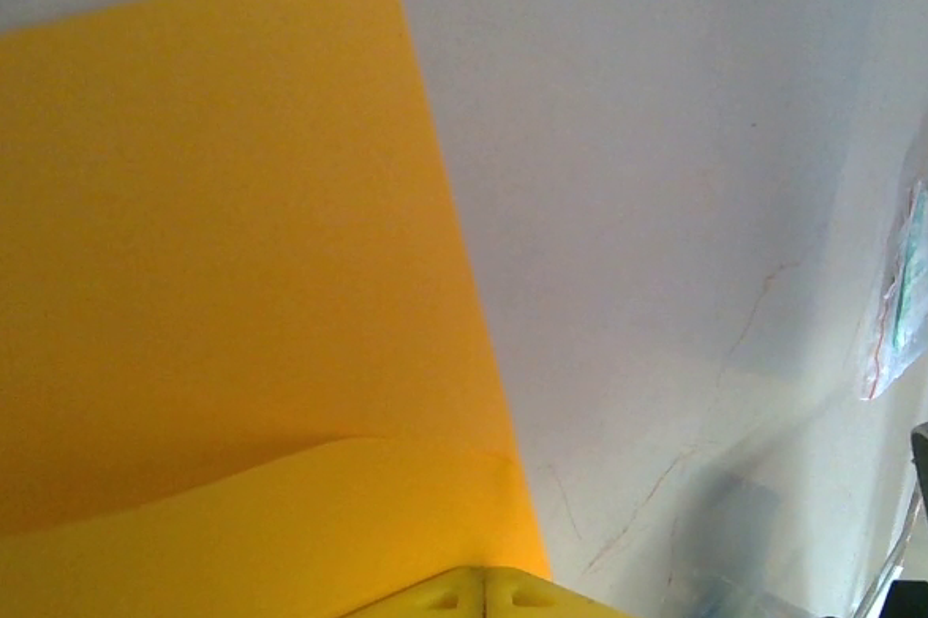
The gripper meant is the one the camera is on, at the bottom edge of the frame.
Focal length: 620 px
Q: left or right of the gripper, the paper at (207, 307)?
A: Hmm, left.
